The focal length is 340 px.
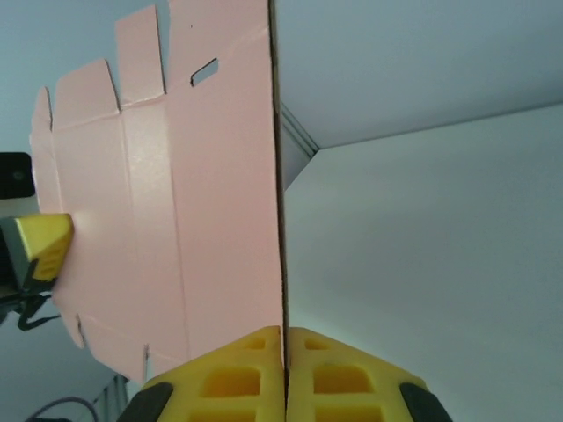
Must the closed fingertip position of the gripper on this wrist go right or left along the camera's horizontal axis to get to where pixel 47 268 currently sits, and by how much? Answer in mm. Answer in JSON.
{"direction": "left", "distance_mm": 190}

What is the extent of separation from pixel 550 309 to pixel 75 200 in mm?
384

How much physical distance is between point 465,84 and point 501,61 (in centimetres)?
6.8

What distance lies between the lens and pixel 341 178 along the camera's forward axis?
703 mm

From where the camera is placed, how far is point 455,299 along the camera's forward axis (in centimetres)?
34.3

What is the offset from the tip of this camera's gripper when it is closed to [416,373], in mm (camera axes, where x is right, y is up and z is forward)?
(124, -116, 225)

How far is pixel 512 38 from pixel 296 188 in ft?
1.654

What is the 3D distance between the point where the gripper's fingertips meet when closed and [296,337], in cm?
1.2

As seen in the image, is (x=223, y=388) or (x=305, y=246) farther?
(x=305, y=246)

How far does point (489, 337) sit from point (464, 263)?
88 millimetres

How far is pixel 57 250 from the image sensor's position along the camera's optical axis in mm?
266

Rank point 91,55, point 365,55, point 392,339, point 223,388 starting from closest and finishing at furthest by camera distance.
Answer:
point 223,388 → point 392,339 → point 365,55 → point 91,55

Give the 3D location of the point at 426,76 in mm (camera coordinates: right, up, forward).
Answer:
(244, 230, 583)

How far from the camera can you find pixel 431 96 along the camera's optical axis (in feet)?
2.009

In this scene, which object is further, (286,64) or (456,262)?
(286,64)

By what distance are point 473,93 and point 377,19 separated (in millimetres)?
197

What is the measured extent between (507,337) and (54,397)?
860 mm

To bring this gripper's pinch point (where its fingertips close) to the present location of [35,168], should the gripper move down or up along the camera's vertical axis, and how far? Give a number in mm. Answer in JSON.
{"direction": "up", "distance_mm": 72}

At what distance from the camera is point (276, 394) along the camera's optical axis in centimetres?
6.0

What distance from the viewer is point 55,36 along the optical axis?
2.145 feet

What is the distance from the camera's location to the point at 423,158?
0.549m

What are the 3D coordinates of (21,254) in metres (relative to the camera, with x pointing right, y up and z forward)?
(-0.201, -0.034, 0.261)

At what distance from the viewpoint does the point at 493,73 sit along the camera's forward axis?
1.669 feet

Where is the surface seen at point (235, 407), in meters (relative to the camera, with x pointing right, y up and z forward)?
(-0.008, -0.034, 0.058)

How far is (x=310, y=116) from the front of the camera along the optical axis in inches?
34.85

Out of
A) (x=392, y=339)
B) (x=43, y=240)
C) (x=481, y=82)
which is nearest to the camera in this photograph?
(x=43, y=240)

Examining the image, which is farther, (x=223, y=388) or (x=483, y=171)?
(x=483, y=171)
